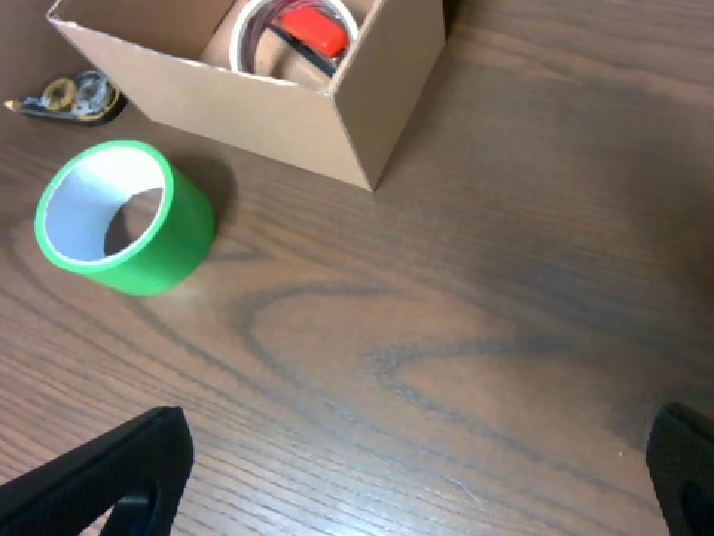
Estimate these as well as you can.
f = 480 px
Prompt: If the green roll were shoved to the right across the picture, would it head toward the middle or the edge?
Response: the middle

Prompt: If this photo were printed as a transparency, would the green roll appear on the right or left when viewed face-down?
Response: right

